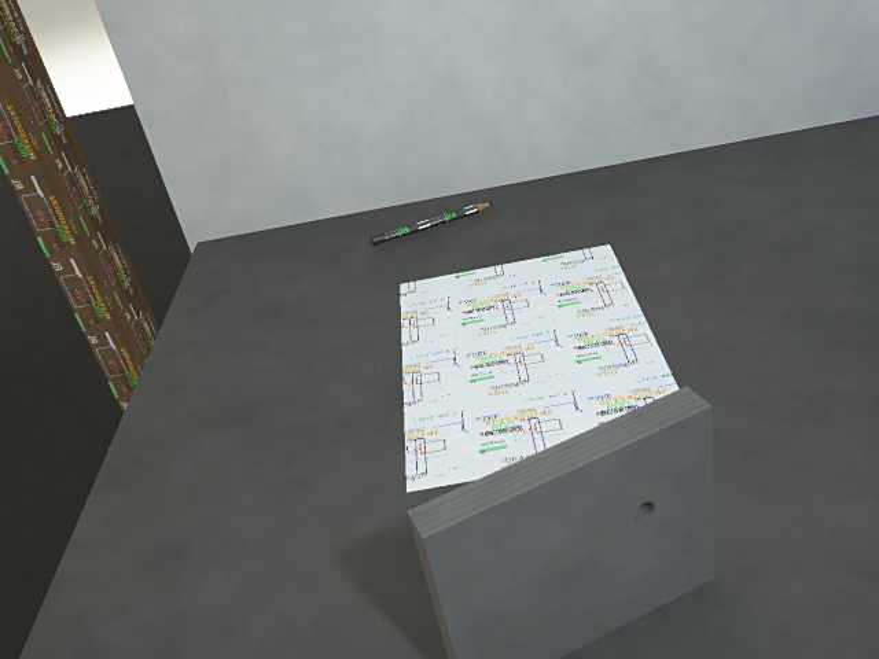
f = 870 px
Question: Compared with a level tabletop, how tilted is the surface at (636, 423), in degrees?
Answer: 0 degrees

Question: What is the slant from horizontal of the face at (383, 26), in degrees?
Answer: 90 degrees

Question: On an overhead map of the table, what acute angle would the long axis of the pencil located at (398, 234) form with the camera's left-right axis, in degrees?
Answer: 18 degrees

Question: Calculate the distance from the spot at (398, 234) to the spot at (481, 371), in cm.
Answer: 27.7 cm

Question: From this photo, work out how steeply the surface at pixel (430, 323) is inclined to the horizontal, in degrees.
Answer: 0 degrees

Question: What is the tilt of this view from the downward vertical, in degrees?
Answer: 57 degrees

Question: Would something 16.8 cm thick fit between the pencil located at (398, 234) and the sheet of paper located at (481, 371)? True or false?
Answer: False

